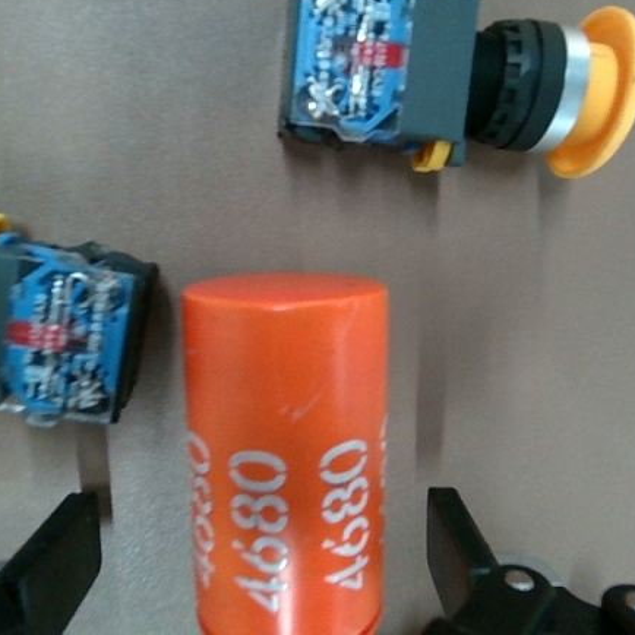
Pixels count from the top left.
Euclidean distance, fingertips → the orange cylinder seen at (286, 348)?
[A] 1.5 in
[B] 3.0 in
B

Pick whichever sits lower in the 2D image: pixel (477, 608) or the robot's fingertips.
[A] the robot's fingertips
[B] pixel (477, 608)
B

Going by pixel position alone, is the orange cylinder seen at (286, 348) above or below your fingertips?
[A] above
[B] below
A

